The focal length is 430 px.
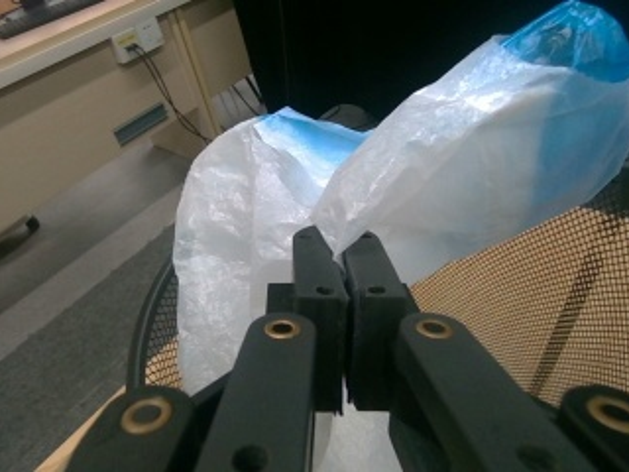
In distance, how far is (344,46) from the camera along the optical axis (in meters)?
1.29

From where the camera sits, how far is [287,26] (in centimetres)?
132.5

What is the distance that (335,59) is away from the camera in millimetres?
1331

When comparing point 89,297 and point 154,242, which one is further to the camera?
point 154,242

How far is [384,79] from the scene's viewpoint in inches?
51.26

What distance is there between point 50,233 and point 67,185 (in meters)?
0.49

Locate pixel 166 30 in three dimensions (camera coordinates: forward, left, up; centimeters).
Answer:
(139.0, 49.7, 68.6)

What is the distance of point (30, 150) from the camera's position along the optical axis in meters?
1.20

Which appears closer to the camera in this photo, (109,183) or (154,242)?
(154,242)

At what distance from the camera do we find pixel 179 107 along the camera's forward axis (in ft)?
5.08

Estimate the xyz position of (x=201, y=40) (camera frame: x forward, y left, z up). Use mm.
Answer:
(1508, 409, 704)

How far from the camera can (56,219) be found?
1755 millimetres

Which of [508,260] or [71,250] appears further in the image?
[71,250]

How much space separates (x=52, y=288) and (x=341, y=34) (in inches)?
50.75

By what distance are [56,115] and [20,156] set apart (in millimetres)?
159

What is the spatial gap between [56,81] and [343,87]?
34.07 inches

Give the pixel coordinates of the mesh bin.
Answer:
(557,295)

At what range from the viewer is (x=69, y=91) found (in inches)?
48.33
